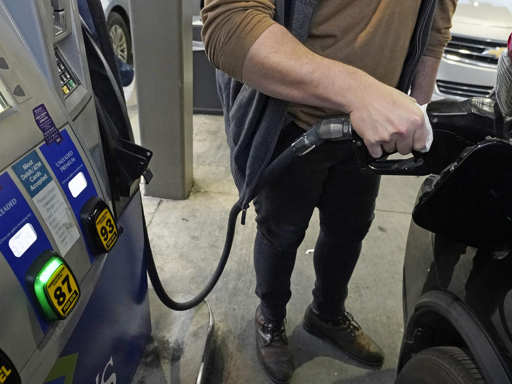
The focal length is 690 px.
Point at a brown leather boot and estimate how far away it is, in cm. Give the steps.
Pixel: (344, 336)
Edges: (305, 313), (383, 359)
Span in the image = sqrt((383 - 305)**2 + (359 - 313)**2) = 91 px
Physical span ~ 27.9 cm
Depth = focal length * physical span / span in the image = 690 * 27.9 / 91 = 211.5 cm
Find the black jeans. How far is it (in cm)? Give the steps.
Pixel: (294, 216)
Edges: (281, 319), (334, 142)
Span in the image = sqrt((334 - 281)**2 + (319 - 142)**2) = 185 px
Physical span ~ 48.9 cm
Depth = focal length * physical span / span in the image = 690 * 48.9 / 185 = 182.4 cm
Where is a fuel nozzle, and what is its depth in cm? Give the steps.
Pixel: (443, 146)
Edges: (294, 152), (502, 126)
Span in the image = sqrt((502 - 294)**2 + (152 - 126)**2) = 210 px
Physical span ~ 41.3 cm
Depth = focal length * physical span / span in the image = 690 * 41.3 / 210 = 135.7 cm
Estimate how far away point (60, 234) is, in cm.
120.1
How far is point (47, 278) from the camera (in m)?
1.138
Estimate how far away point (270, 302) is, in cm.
199.8
